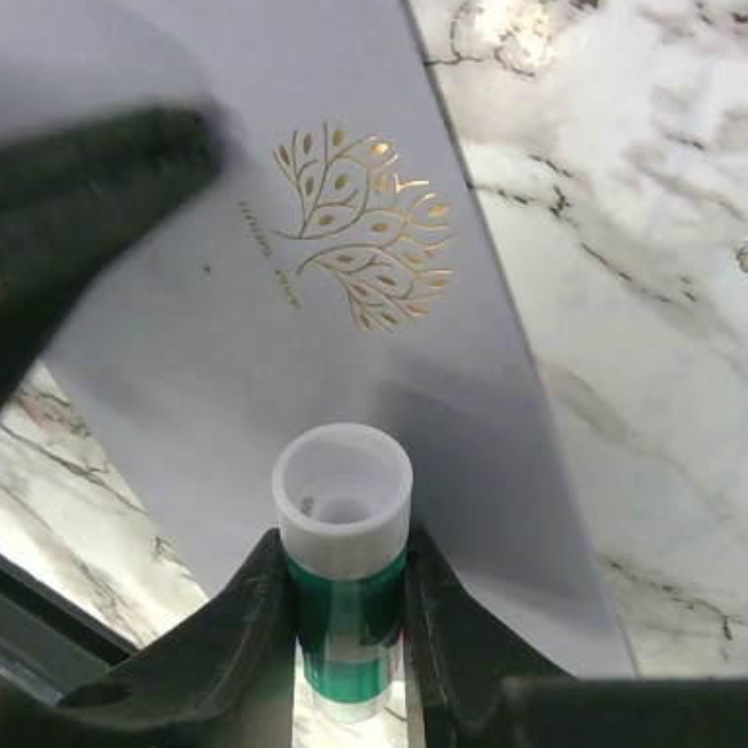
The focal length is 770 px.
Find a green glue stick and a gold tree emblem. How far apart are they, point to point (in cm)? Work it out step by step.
Green glue stick: pixel (345, 476), depth: about 11.0 cm
Gold tree emblem: pixel (384, 223), depth: about 10.8 cm
Difference in the image plane: about 3.6 cm
Depth difference = 11.0 - 10.8 = 0.2 cm
Total distance = sqrt(difference in the image plane^2 + depth difference^2) = sqrt(3.6^2 + 0.2^2) = 3.6 cm
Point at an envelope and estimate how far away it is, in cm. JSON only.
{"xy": [328, 287], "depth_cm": 12.0}
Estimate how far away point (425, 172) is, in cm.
10.1
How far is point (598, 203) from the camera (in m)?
0.093
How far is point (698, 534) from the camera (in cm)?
12.0
